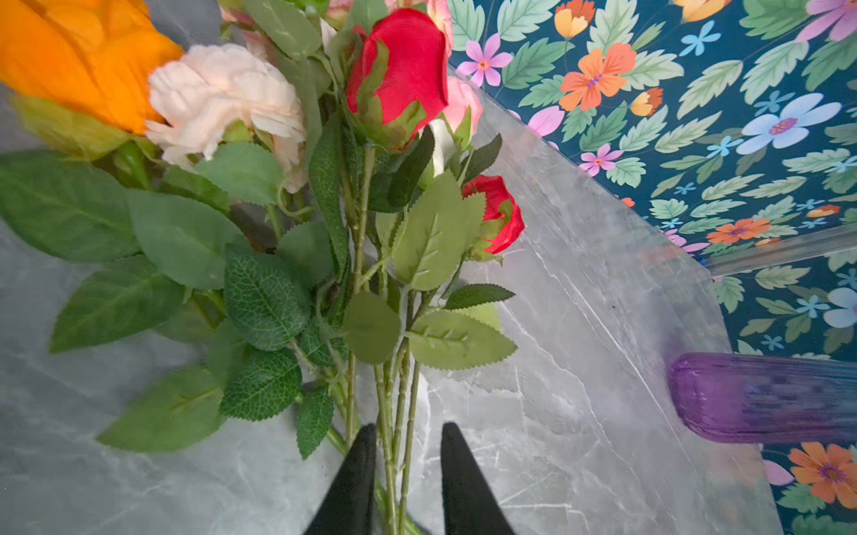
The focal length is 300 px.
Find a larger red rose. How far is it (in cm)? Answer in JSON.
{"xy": [409, 34], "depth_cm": 14.3}
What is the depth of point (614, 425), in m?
0.317
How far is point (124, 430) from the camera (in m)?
0.120
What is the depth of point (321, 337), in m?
0.161
